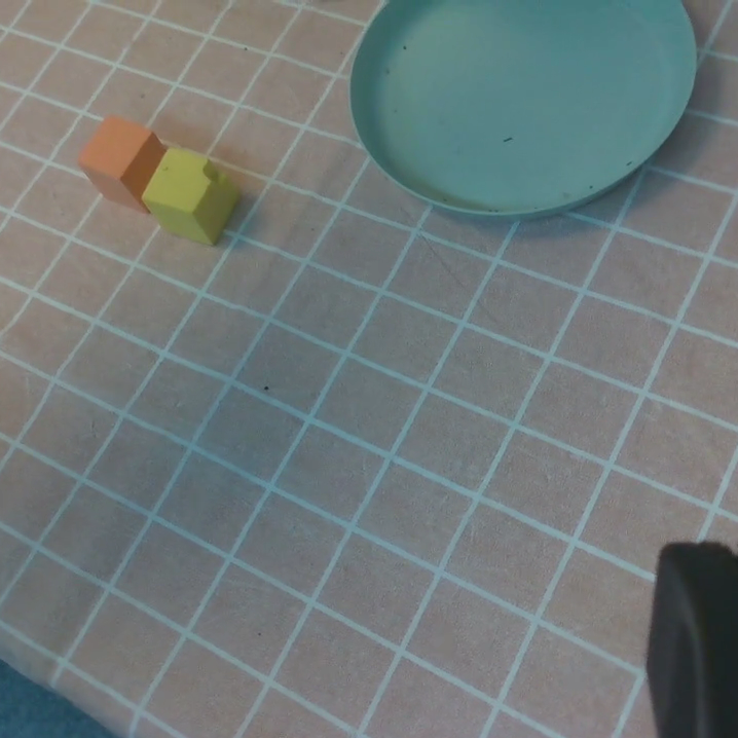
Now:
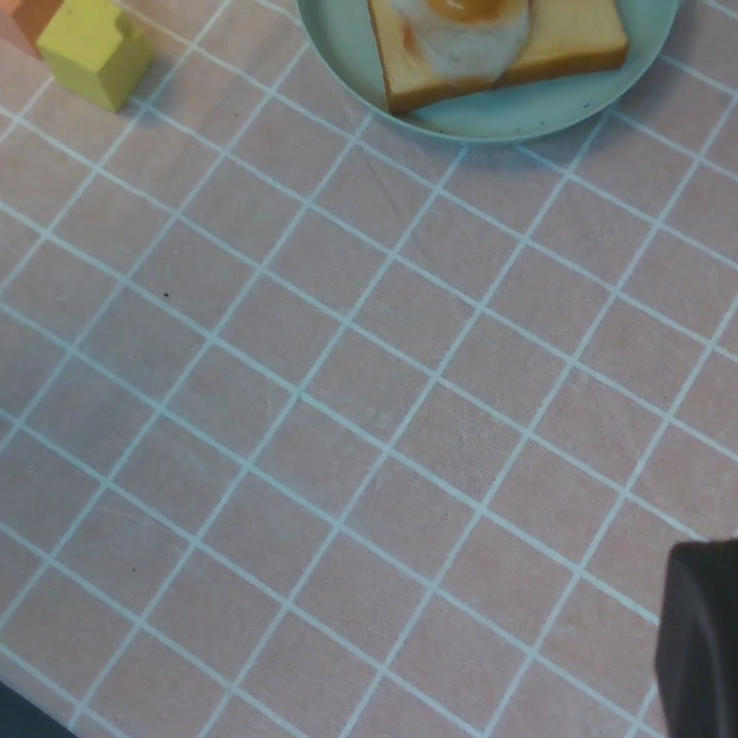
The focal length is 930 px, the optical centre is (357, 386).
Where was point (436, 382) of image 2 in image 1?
[515, 431]
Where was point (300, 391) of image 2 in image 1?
[392, 455]
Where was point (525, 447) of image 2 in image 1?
[609, 479]
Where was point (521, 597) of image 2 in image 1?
[625, 621]
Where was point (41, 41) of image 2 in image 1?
[145, 196]
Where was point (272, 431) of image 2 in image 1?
[371, 494]
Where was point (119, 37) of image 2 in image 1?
[208, 181]
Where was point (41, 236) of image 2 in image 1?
[160, 356]
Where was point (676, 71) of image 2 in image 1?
[706, 122]
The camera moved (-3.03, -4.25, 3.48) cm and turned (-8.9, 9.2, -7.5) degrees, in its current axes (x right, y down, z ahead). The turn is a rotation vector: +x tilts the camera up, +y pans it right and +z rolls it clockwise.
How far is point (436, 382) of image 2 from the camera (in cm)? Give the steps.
In image 1: (515, 431)
Lens distortion: small
With the camera's turn undone = (515, 431) rotated by (8.9, -9.2, 7.5) degrees = (367, 297)
Shift in y = 297 - 382 = -85 px
Pixels from centre = 297 - 386 = -89 px
Depth = (focal length · move down - pixels from centre · move ahead) / shift = (930 · (-4.25) - (-89) · 3.48) / (-85) = (-3952.5 - (-309.72)) / (-85) = -3642.78 / (-85) = 42.9 cm
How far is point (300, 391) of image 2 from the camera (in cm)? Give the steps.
In image 1: (392, 455)
Lens distortion: small
With the camera's turn undone = (392, 455) rotated by (8.9, -9.2, 7.5) degrees = (242, 304)
Shift in y = 304 - 391 = -87 px
Pixels from centre = 304 - 386 = -82 px
Depth = (focal length · move down - pixels from centre · move ahead) / shift = (930 · (-4.25) - (-82) · 3.48) / (-87) = (-3952.5 - (-285.36)) / (-87) = -3667.14 / (-87) = 42.2 cm
